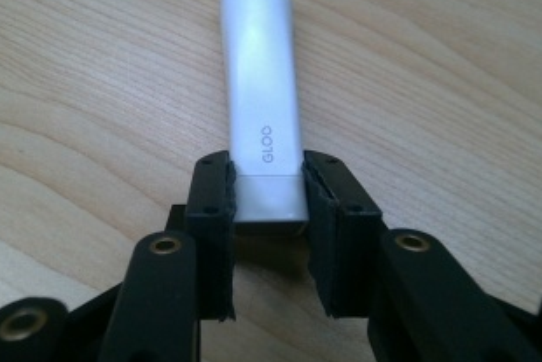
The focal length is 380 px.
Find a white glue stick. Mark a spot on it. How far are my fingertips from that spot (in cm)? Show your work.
Where the fingertips would meet: at (265, 177), depth ~ 11.2 cm
White glue stick: at (263, 95), depth ~ 8.7 cm
Forward = object depth - fingertip depth = 8.7 - 11.2 = -2.5 cm
Right of the fingertips ~ -0.3 cm
Down from the fingertips ~ -2.0 cm
Straight-line distance = sqrt(forward**2 + right**2 + down**2) = sqrt((-2.5)**2 + (-0.3)**2 + (-2.0)**2) = 3.2 cm
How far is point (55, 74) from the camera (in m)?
0.133
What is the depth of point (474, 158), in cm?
12.1
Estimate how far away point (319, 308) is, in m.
0.103
